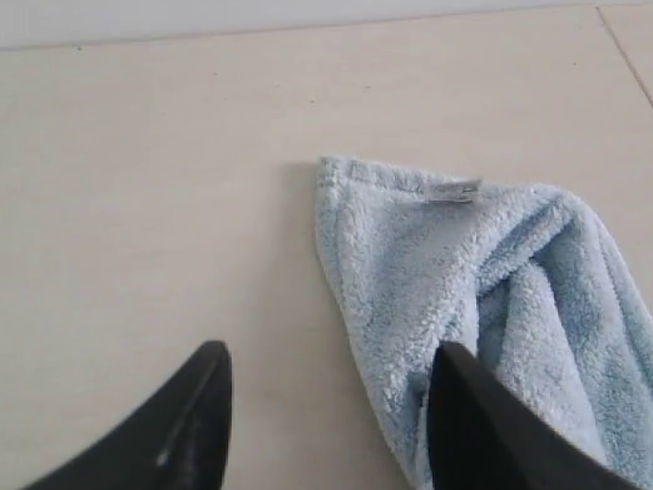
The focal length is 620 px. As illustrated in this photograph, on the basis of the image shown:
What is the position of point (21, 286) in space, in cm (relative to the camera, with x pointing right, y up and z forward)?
(-15.7, -2.1, 32.6)

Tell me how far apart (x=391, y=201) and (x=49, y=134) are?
20.8 centimetres

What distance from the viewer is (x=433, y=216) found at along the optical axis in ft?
1.114

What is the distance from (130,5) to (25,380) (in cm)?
23.3

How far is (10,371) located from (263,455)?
0.422 ft

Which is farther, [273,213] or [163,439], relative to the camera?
[273,213]

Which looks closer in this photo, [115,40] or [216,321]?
[216,321]

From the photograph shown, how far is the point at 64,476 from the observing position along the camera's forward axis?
73 mm

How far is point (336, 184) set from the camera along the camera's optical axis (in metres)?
0.365

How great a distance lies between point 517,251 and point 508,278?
1.4cm

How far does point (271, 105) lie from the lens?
1.293 feet

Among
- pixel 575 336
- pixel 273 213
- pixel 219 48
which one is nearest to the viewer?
pixel 575 336

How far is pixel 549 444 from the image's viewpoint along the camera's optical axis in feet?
0.272

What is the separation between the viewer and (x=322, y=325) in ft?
1.066

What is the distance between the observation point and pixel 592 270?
298mm

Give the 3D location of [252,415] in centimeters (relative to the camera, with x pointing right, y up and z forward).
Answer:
(-3.5, -8.1, 30.1)

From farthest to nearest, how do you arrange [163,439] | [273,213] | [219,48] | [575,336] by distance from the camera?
[219,48]
[273,213]
[575,336]
[163,439]

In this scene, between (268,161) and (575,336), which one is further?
(268,161)

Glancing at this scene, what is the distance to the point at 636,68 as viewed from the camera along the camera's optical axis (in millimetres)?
430

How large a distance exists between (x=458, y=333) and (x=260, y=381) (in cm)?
10.1

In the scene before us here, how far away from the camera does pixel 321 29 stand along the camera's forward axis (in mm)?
430

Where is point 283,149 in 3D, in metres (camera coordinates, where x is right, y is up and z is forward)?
(-0.026, 0.059, 0.378)

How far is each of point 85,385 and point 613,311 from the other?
0.255 meters
